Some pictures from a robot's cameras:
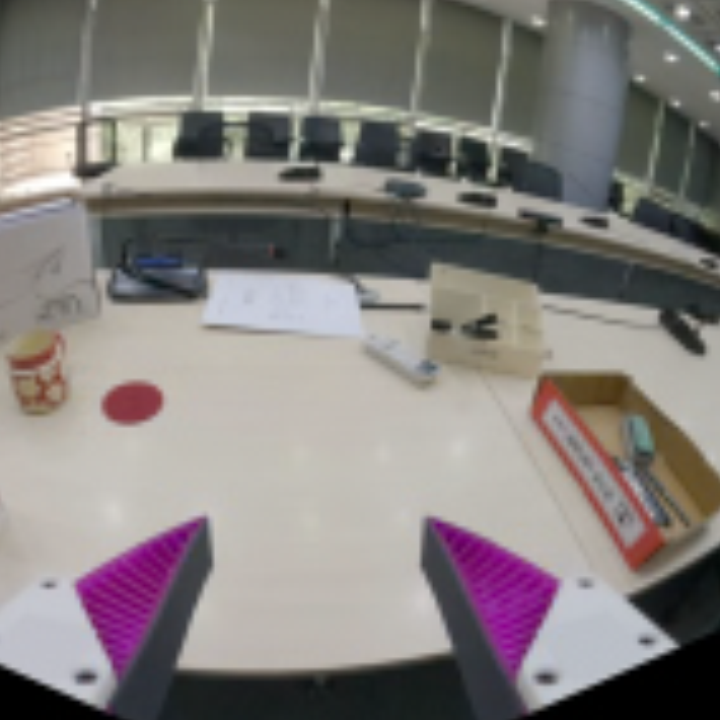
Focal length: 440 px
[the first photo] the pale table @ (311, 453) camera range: 21.2 inches
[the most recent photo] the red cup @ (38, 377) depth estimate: 18.5 inches
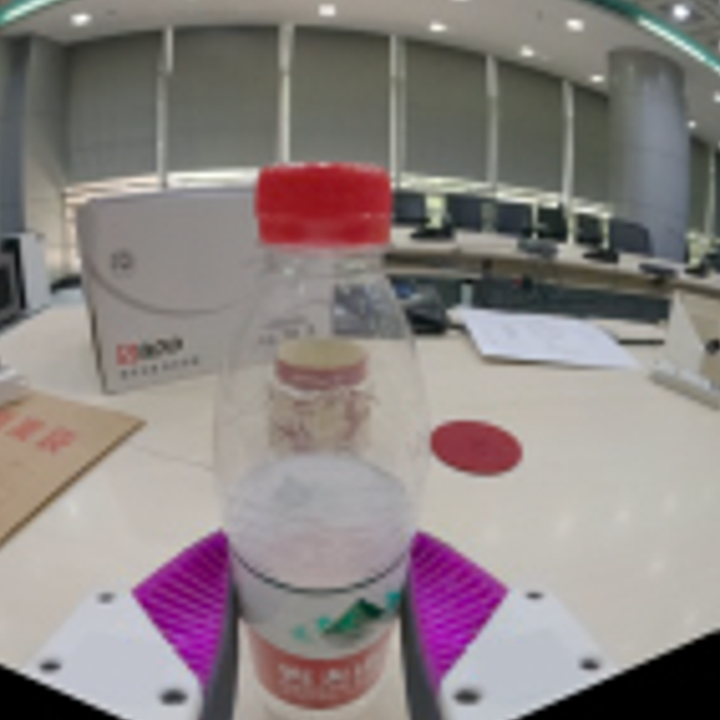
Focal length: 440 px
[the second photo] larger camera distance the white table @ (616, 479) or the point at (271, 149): The point at (271, 149)
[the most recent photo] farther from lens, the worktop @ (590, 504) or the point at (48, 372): The point at (48, 372)
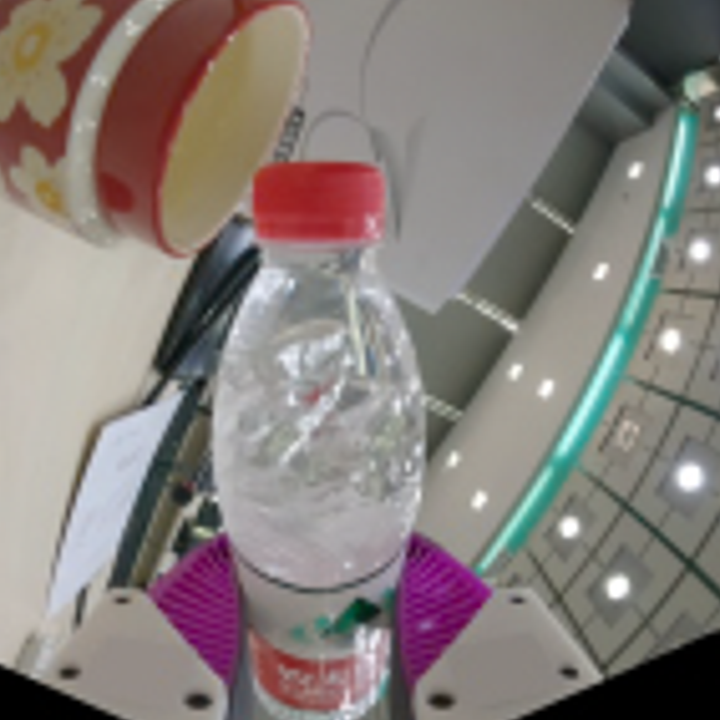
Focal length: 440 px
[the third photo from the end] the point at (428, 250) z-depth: 139.0 inches
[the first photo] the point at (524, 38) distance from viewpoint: 187.3 inches
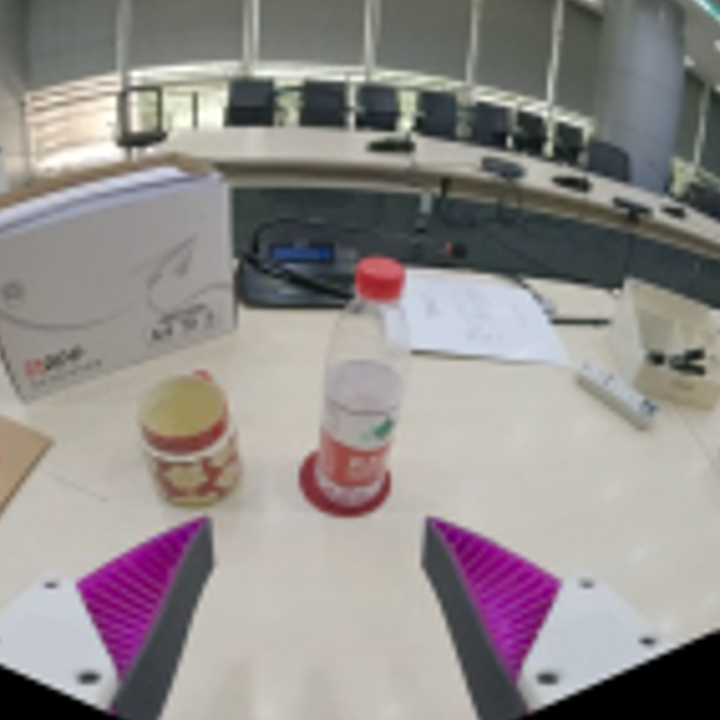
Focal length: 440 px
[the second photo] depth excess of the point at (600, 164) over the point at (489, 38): 60.0 inches
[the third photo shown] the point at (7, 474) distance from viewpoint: 8.1 inches
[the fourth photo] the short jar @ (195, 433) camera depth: 13.1 inches
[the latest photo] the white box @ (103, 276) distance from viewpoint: 16.8 inches
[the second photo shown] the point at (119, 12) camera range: 111.2 inches
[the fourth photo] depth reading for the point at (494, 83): 182.7 inches
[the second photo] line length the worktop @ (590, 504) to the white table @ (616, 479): 2.2 inches
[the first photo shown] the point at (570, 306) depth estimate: 43.9 inches
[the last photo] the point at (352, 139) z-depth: 83.0 inches
